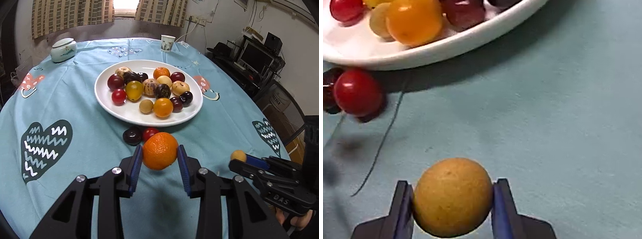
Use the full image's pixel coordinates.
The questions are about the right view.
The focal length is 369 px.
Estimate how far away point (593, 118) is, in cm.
18.6
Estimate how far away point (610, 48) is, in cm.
21.3
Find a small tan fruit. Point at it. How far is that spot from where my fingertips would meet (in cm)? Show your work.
Where the fingertips would meet: pixel (457, 200), depth ≈ 12.9 cm
Small tan fruit: pixel (452, 197), depth ≈ 10.8 cm
Ahead = object depth - fingertip depth = 10.8 - 12.9 = -2.1 cm
Right of the fingertips ≈ -0.2 cm
Down from the fingertips ≈ -0.7 cm
Distance = sqrt(ahead^2 + right^2 + down^2) = sqrt((-2.1)^2 + (-0.2)^2 + (-0.7)^2) = 2.2 cm
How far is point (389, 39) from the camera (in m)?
0.282
